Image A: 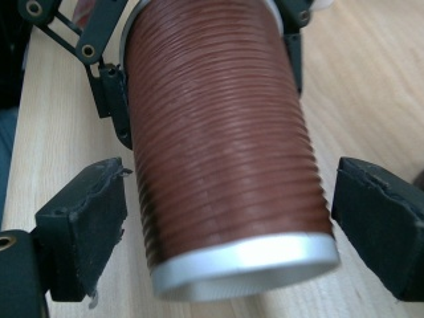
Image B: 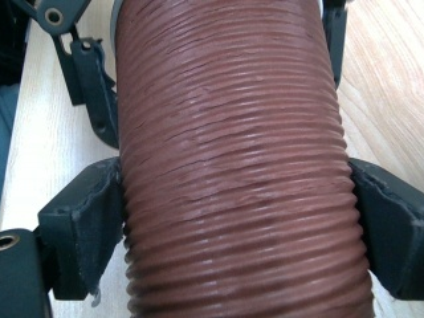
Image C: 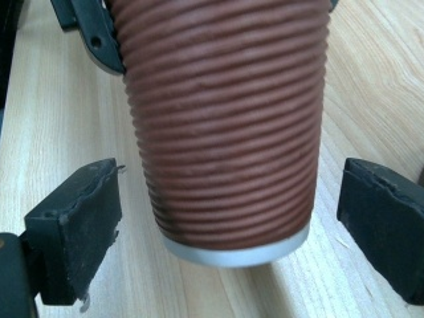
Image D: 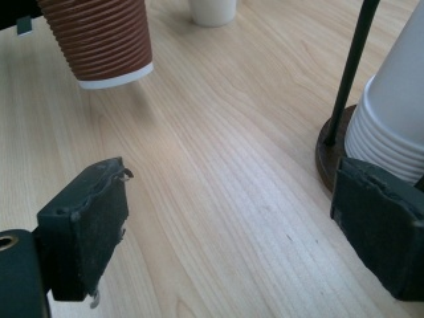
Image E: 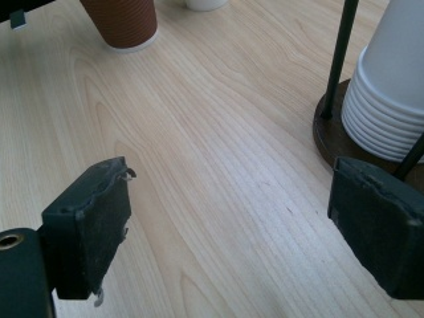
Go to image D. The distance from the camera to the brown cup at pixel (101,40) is 7.5 inches.
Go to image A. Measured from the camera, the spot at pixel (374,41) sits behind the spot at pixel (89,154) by 1.9 inches.
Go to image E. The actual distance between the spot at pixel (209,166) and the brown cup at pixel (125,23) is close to 7.3 inches.
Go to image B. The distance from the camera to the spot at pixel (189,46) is 2.8 inches.
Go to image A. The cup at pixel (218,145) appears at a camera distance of 3.4 inches.
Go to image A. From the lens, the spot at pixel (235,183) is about 3.2 inches away.
